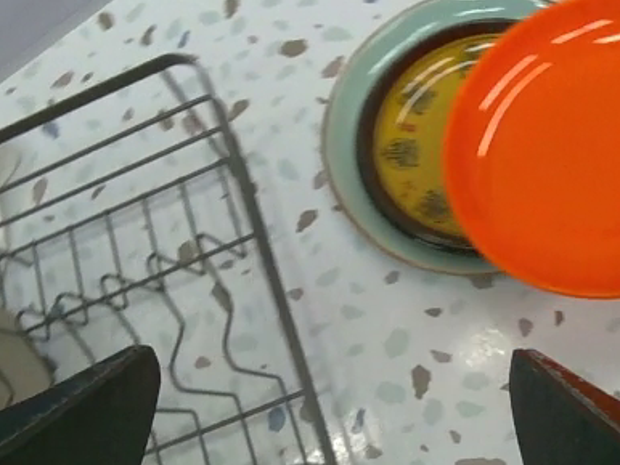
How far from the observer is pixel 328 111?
16.92 inches

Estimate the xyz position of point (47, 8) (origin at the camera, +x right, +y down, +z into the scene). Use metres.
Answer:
(-0.223, -0.191, 0.562)

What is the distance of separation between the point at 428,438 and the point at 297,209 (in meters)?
0.176

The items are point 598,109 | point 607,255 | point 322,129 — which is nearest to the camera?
point 607,255

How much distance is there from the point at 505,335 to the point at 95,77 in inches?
15.10

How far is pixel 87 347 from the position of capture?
1.499ft

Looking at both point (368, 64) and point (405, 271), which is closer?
point (405, 271)

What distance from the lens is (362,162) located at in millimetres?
399

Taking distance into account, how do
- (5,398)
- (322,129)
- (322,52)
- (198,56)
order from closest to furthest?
(5,398), (322,129), (322,52), (198,56)

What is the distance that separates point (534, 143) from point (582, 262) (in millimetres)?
64

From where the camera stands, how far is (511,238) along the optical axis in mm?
289

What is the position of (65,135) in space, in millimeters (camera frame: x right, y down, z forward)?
(-195, -77, 522)

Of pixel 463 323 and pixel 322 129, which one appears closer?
pixel 463 323

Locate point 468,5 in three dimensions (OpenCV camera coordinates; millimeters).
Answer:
(107, -153, 420)

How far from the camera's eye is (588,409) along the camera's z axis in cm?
9.7

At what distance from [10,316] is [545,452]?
15.10 inches

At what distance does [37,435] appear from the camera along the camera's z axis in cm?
9.6

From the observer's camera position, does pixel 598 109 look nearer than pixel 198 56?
Yes

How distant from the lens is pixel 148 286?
0.457m

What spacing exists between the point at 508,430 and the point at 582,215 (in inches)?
5.71

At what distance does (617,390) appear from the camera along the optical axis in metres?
0.342

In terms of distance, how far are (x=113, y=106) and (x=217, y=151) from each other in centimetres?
10.9

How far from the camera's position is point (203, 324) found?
1.425 feet
